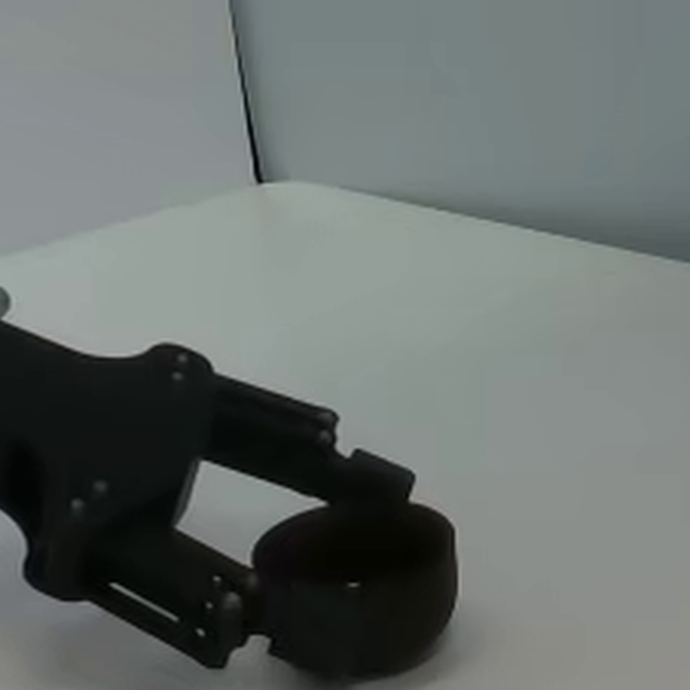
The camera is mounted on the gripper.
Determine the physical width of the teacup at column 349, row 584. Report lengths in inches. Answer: approx. 1.9 inches
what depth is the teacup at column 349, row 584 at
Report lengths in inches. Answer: approx. 17.3 inches
